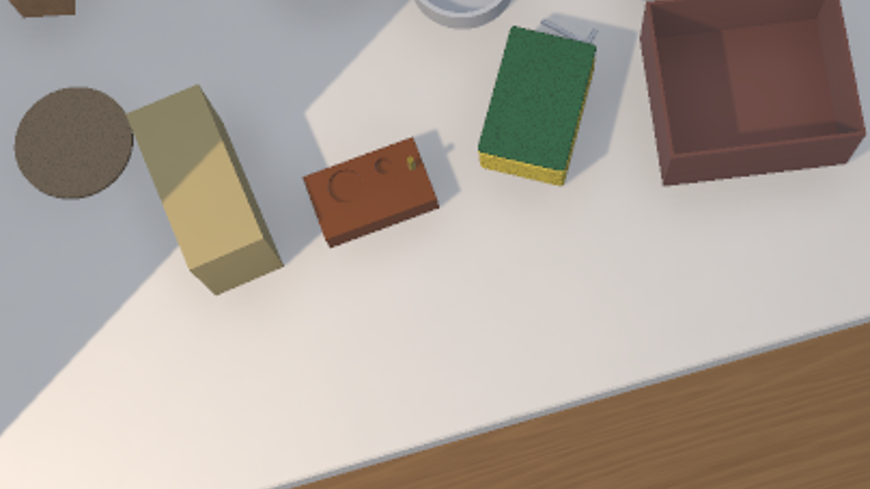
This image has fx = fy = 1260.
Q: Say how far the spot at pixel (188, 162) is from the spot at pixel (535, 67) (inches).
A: 10.0
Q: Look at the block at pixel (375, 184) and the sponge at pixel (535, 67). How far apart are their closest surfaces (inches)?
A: 1.6
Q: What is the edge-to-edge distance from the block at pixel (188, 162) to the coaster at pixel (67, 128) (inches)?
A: 0.7
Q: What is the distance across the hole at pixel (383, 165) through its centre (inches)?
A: 0.5
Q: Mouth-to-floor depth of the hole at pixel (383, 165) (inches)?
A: 0.2
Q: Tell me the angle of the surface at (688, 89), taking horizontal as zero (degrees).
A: 0
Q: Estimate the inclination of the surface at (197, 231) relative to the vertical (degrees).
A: 90
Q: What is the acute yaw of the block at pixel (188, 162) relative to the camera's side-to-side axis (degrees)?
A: 67
